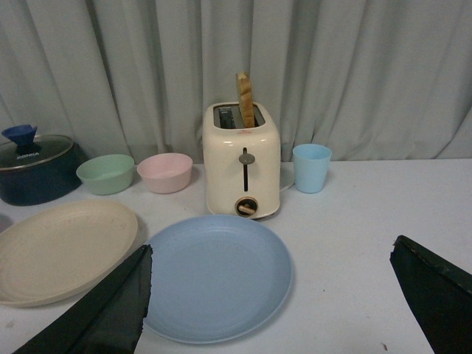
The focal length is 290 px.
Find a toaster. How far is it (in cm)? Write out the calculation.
Location: (241, 155)
Edge pixels: (203, 160), (279, 160)
Size in pixels = 279 - 203 = 76 px
Physical size ≈ 12.7 cm
Depth = focal length · physical size / size in pixels = 290 · 12.7 / 76 = 48.5 cm
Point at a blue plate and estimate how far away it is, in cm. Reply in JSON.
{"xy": [222, 278], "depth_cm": 41.4}
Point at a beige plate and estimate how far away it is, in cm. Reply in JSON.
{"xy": [56, 254], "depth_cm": 46.5}
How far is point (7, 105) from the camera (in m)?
0.630
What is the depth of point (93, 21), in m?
0.564
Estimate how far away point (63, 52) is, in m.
0.567
